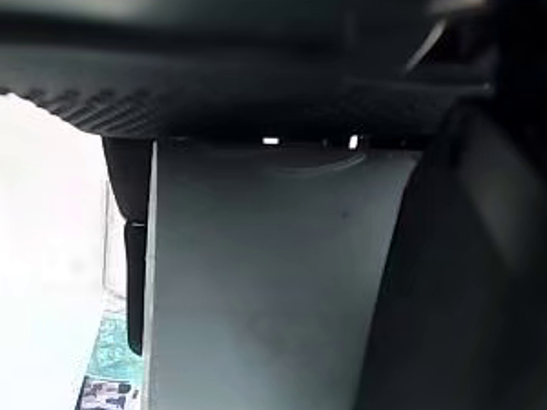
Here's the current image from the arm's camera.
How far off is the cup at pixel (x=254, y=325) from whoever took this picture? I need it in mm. 85 mm.
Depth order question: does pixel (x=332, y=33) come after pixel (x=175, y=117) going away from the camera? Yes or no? No.
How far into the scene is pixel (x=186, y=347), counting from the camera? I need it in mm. 85 mm.
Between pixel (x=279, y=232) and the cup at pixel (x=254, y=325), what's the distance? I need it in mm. 15 mm.
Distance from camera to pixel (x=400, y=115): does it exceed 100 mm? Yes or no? No.
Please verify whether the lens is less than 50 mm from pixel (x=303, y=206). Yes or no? No.
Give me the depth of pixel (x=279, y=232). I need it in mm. 85 mm.
